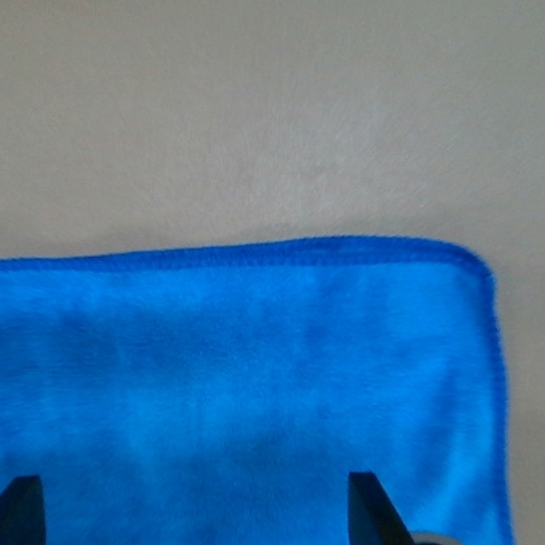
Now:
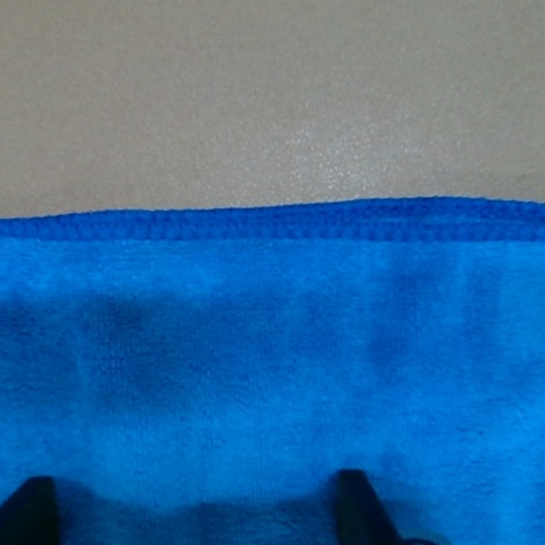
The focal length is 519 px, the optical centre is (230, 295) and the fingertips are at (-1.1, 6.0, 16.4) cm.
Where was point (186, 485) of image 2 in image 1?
[189, 424]
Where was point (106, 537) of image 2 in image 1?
[137, 459]
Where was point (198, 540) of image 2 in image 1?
[198, 460]
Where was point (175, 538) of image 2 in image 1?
[182, 459]
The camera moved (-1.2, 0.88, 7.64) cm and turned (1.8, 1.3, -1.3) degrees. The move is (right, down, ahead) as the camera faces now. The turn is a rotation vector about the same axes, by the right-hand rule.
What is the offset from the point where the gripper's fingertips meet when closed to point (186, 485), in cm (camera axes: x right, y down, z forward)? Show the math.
In image 1: (189, 424)
Lens distortion: small
With the camera's turn undone = (189, 424) rotated by (-1.8, -1.3, 1.3) degrees = (174, 441)
Disparity in y = 441 - 485 = -44 px
Pixels from centre = 441 - 295 = 146 px
Depth = (focal length · move down - pixels from centre · move ahead) / disparity = (519 · 0.88 - 146 · 7.64) / (-44) = (456.72 - 1115.44) / (-44) = -658.72 / (-44) = 15.0 cm
Right of the camera = (x - centre x) · depth / focal length = (186 - 230) · 15.0 / 519 = -1.3 cm
Down from the camera = (y - centre y) · depth / focal length = (485 - 295) · 15.0 / 519 = 5.5 cm
From the fingertips = (right, down, depth) - fingertips = (-1.3, 5.5, 15.0) - (-1.1, 6.0, 16.4) = (-0.2, -0.5, -1.4) cm
Would the fingertips close on that exact spot? yes
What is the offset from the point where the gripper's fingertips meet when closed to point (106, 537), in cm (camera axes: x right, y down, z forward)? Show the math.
In image 1: (137, 459)
Lens distortion: small
With the camera's turn undone = (137, 459) rotated by (-1.8, -1.3, 1.3) degrees = (120, 476)
Disparity in y = 476 - 537 = -61 px
Pixels from centre = 476 - 295 = 181 px
Depth = (focal length · move down - pixels from centre · move ahead) / disparity = (519 · 0.88 - 181 · 7.64) / (-61) = (456.72 - 1382.84) / (-61) = -926.12 / (-61) = 15.2 cm
Right of the camera = (x - centre x) · depth / focal length = (106 - 230) · 15.2 / 519 = -3.6 cm
Down from the camera = (y - centre y) · depth / focal length = (537 - 295) · 15.2 / 519 = 7.1 cm
From the fingertips = (right, down, depth) - fingertips = (-3.6, 7.1, 15.2) - (-1.1, 6.0, 16.4) = (-2.5, 1.1, -1.2) cm
Would the fingertips close on that exact spot? maybe
